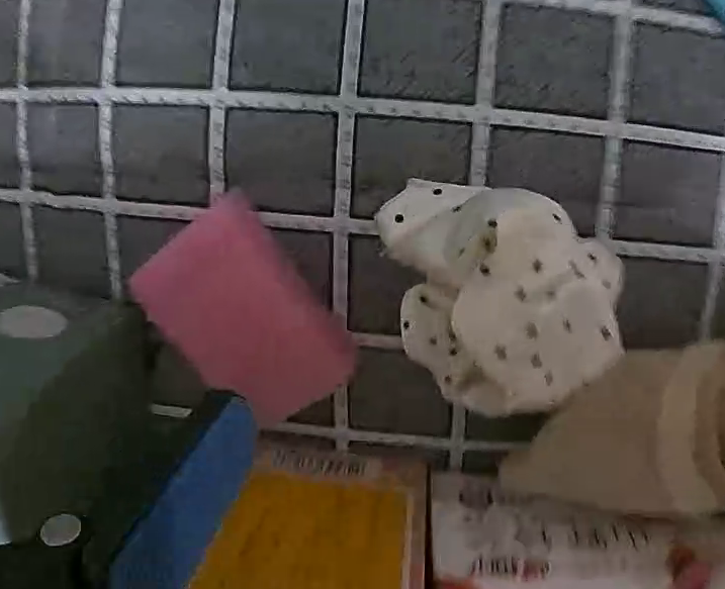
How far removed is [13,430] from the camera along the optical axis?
0.484 feet

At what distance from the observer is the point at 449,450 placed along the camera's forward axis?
221 mm

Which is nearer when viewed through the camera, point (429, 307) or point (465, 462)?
point (429, 307)

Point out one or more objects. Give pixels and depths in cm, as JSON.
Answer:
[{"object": "pink sponge", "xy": [237, 307], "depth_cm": 18.8}]

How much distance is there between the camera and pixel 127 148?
7.83 inches

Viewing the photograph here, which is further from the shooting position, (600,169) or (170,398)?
(170,398)

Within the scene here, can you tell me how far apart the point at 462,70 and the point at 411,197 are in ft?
0.138

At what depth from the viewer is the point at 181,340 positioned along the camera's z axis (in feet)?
0.641

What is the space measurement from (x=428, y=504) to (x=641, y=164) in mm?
138

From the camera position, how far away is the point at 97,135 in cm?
19.9

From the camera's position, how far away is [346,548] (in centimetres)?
19.4

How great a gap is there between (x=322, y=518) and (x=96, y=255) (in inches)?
4.77

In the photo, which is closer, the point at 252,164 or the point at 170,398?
the point at 252,164

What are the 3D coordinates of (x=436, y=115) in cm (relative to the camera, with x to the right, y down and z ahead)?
(2.1, -5.4, 18.1)

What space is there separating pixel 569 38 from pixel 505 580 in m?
0.171

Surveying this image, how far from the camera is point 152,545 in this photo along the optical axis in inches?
3.03

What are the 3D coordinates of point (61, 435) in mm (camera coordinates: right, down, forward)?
(-94, 44, 171)

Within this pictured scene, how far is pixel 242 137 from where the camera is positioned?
192 millimetres
